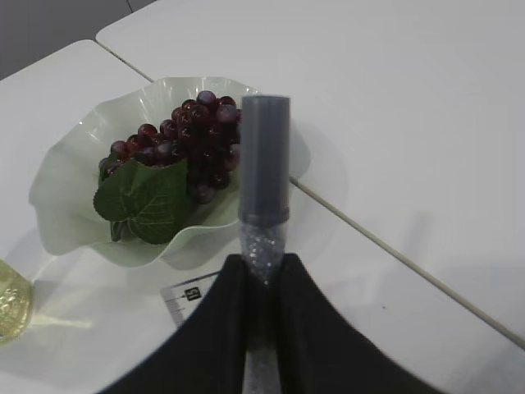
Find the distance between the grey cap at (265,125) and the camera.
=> Roughly 0.099 m.
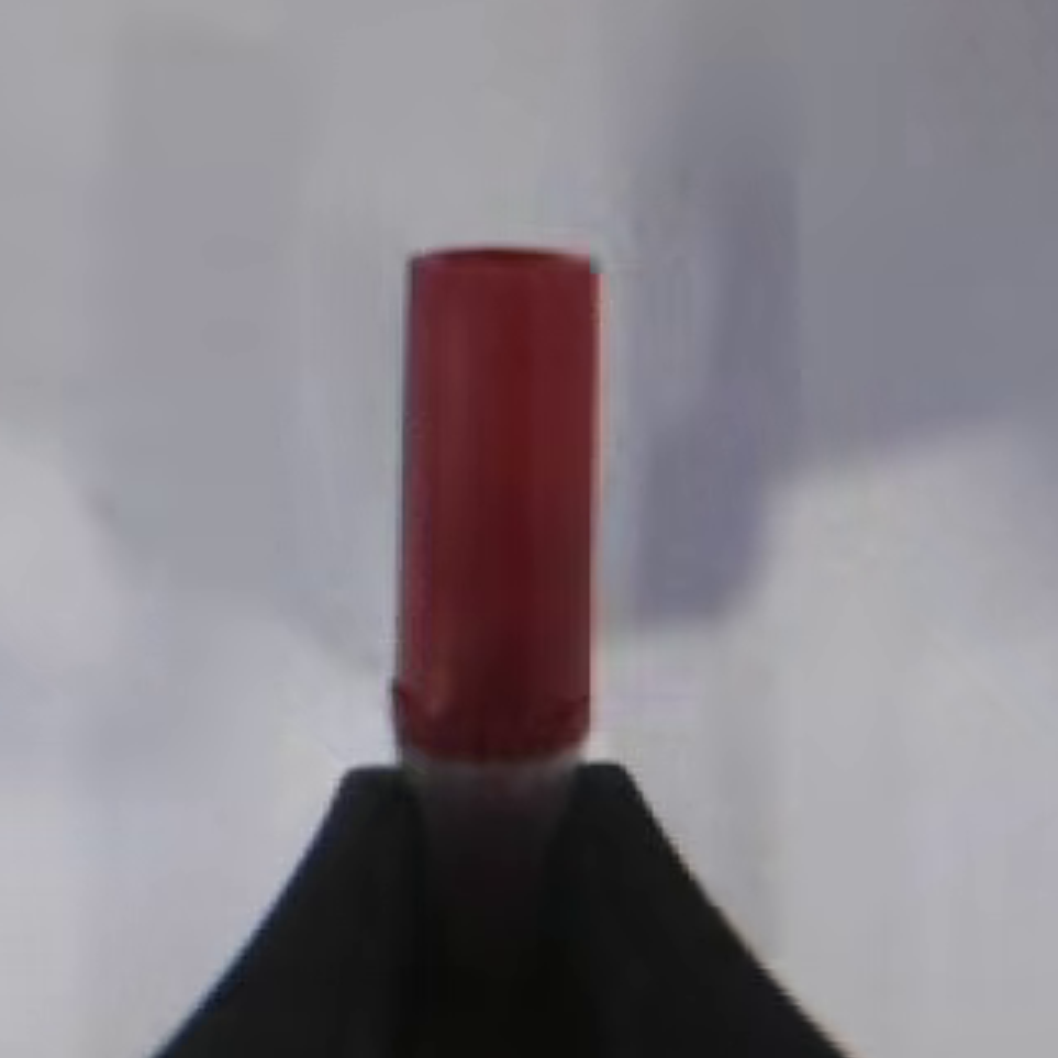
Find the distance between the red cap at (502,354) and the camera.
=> Roughly 0.100 m.
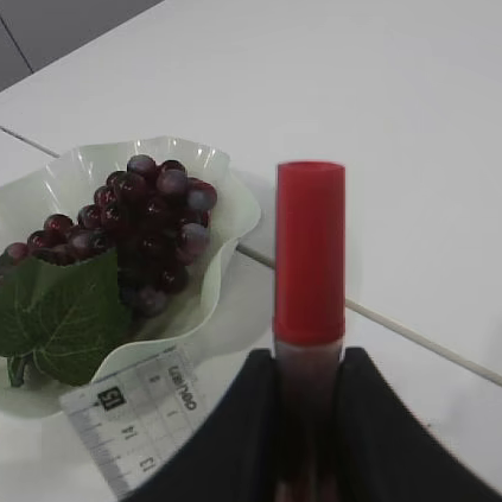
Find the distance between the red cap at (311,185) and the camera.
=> Roughly 0.095 m.
